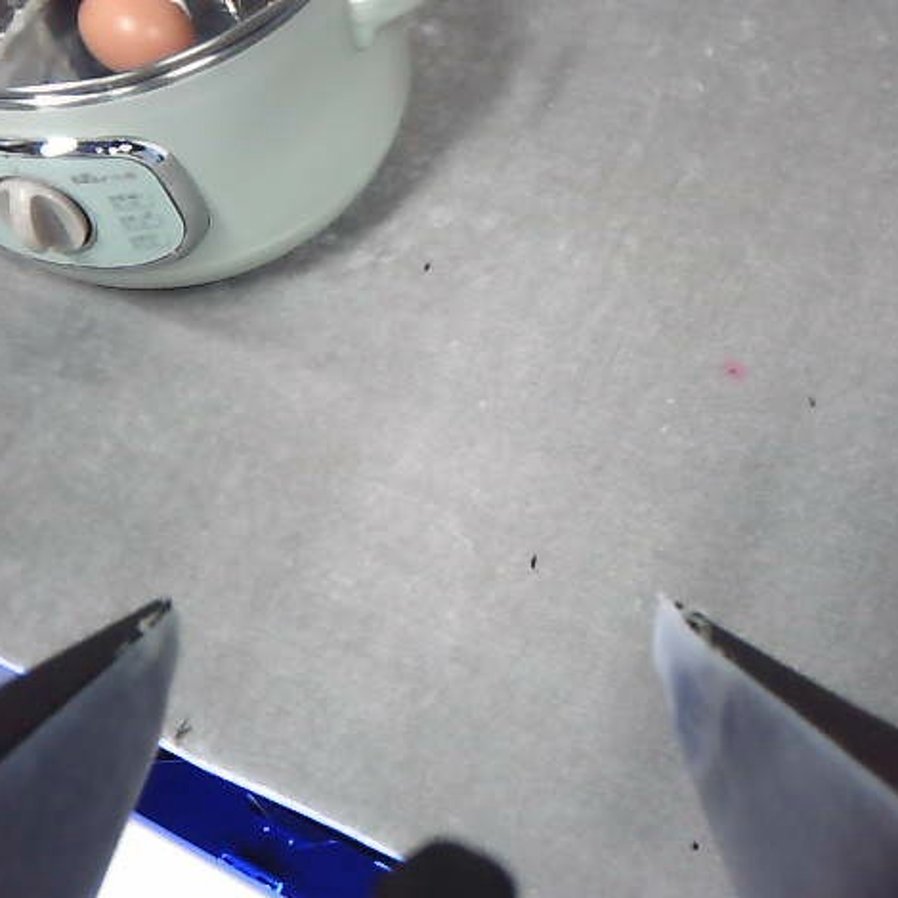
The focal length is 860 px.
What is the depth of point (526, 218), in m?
0.447
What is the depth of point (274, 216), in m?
0.395
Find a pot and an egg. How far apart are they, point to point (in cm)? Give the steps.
Pot: at (264, 136), depth ≈ 36.0 cm
Egg: at (134, 29), depth ≈ 41.6 cm
Difference in the image plane ≈ 10.2 cm
Depth difference = 41.6 - 36.0 = 5.6 cm
Distance = √(difference in the image plane² + depth difference²) = √(10.2² + 5.6²) = 11.6 cm
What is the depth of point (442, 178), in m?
0.462
